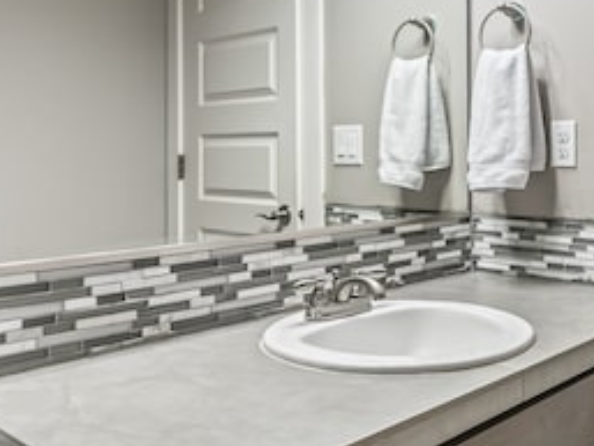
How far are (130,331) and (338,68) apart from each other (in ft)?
2.47

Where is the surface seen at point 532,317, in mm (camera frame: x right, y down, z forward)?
(469, 188, 1497)

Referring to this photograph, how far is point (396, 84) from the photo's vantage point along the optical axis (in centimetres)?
186

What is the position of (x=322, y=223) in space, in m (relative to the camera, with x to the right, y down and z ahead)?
(0.06, 0.00, 1.73)

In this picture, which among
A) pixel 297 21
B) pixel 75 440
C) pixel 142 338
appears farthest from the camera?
pixel 297 21

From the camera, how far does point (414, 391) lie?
1110mm

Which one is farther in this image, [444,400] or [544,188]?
[544,188]

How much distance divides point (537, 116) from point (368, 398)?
945mm

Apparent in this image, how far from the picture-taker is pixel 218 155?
153cm

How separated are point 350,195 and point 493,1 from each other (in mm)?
642

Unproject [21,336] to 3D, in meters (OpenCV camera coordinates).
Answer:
(-0.40, 0.16, 1.28)

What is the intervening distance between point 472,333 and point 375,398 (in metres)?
0.49

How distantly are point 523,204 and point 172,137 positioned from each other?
0.92 metres

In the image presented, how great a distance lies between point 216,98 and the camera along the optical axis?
152 cm

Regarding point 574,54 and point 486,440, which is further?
point 574,54

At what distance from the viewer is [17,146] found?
1293 mm

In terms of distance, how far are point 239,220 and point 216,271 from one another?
0.12m

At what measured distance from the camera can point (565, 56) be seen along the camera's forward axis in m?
1.75

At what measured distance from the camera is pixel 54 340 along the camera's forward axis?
4.30ft

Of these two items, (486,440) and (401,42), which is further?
(401,42)

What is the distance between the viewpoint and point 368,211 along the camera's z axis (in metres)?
1.83

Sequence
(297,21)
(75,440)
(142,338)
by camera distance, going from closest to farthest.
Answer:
(75,440) → (142,338) → (297,21)

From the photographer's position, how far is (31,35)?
1.30 m
